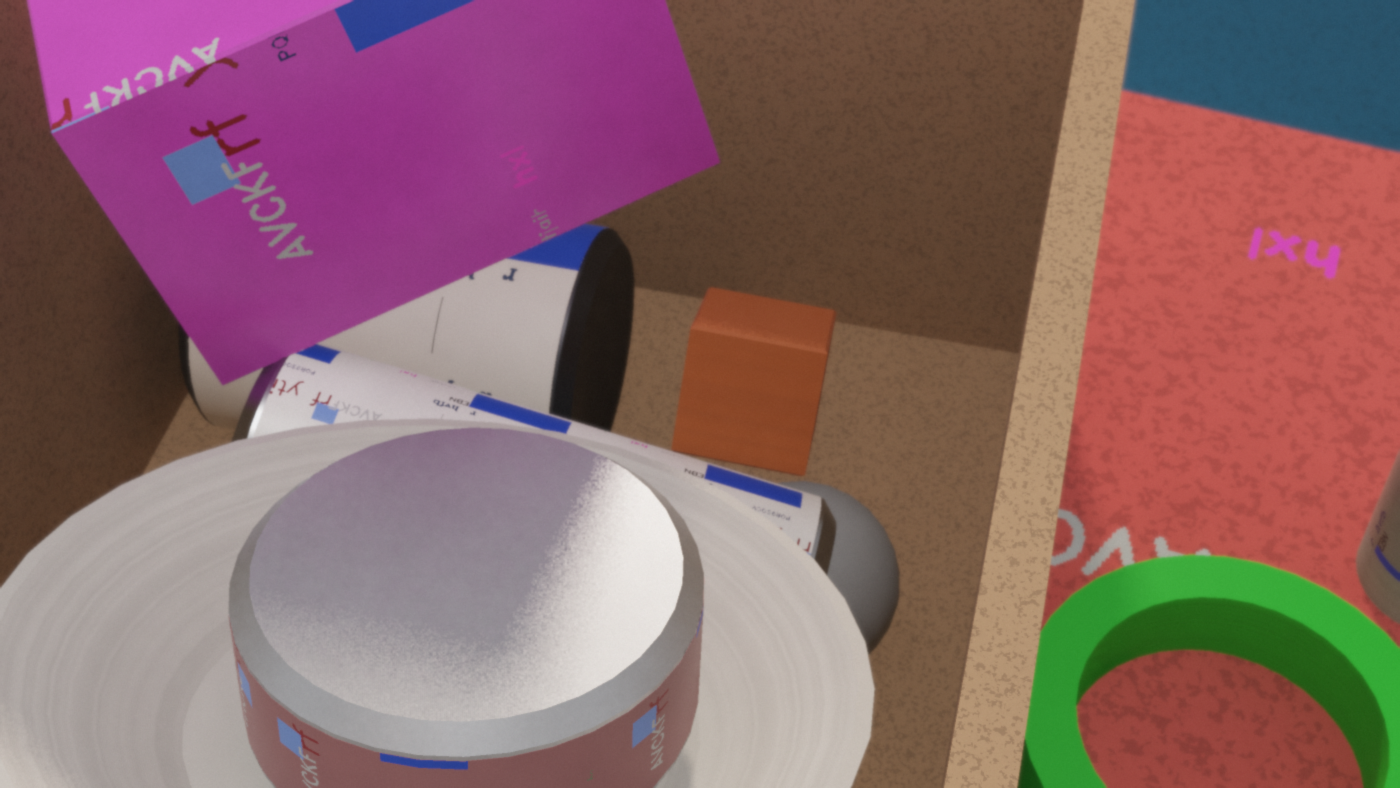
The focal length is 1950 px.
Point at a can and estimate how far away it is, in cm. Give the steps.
Position in the image: (469, 620)
Opposite edges: (228, 607), (703, 607)
Apparent size = 703 − 228 = 475 px
True size ≈ 8.3 cm
Depth = focal length × true size / apparent size = 1950 × 8.3 / 475 = 34.1 cm
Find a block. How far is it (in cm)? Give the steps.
Position in the image: (753, 381)
Opposite edges: (736, 463), (767, 298)
Apparent size = √((767 − 736)² + (463 − 298)²) = 168 px
True size ≈ 4.1 cm
Depth = focal length × true size / apparent size = 1950 × 4.1 / 168 = 47.6 cm
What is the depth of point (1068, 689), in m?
0.487
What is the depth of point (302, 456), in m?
0.419
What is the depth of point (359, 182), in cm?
41.2
